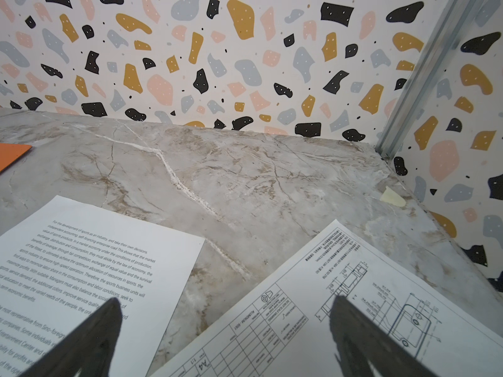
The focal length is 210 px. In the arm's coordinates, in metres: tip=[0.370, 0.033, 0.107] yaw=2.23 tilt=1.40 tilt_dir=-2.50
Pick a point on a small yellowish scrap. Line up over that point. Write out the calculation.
Small yellowish scrap: pixel (391, 198)
Where the gripper would land: (217, 376)
Gap right in the picture ≈ 0.252 m
Gap up in the picture ≈ 0.192 m
Picture right, in the arm's axes = (cos(yaw), sin(yaw)) = (cos(2.23), sin(2.23)) = (-0.612, 0.790)
Picture up, in the arm's axes = (-sin(yaw), cos(yaw)) = (-0.790, -0.612)
Move = gap right × picture right + gap up × picture up = 0.252 × (-0.612, 0.790) + 0.192 × (-0.790, -0.612) = (-0.306, 0.082) m
Goal = tip + move = (0.370, 0.033) + (-0.306, 0.082) = (0.064, 0.115) m
Length of the move = √((-0.306)² + 0.082²) = 0.317 m
Already lined up (within 0.02 m)? 0.317 ≥ 0.02, so no
